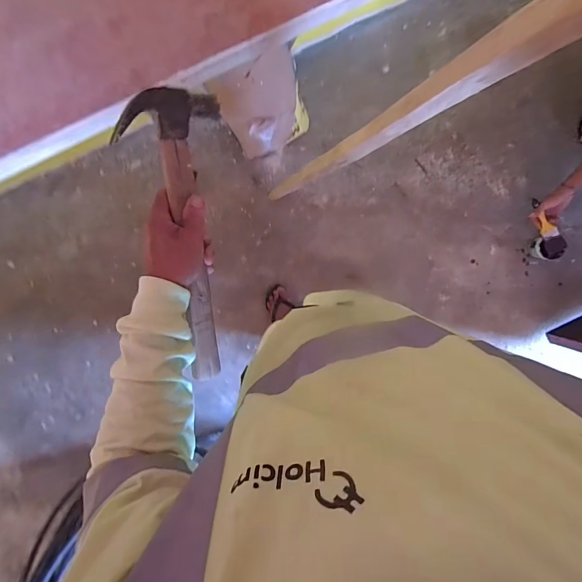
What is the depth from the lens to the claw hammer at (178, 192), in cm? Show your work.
Edges: (191, 93), (193, 377)
Real size across the view ≈ 34.2 cm
Size in pixels = sqrt((193 - 191)^2 + (377 - 93)^2) = 284 px
Focal length ≈ 340 px
Distance from the camera = focal length * real size / size in pixels = 340 * 34.2 / 284 = 40.9 cm
